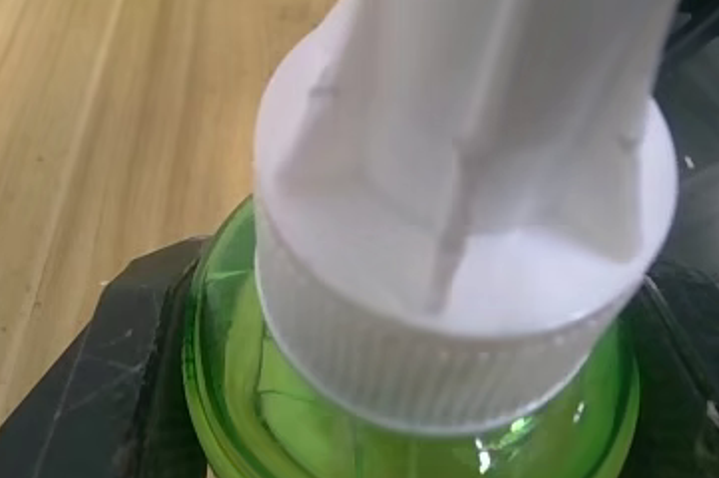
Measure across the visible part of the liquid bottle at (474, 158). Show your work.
Physical size ≈ 3.2 cm
Endpoints: (256, 118), (676, 195)
Size in the image = √((676 − 256)² + (195 − 118)²) = 427 px
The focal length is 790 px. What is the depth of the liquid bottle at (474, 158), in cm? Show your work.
Distance = focal length × physical size / size in the image = 790 × 3.2 / 427 = 5.9 cm
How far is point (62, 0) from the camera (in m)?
0.30
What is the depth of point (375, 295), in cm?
5.5
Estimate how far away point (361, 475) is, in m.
0.06
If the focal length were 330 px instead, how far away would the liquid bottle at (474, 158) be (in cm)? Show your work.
Distance = focal length × physical size / size in the image = 330 × 3.2 / 427 = 2.5 cm
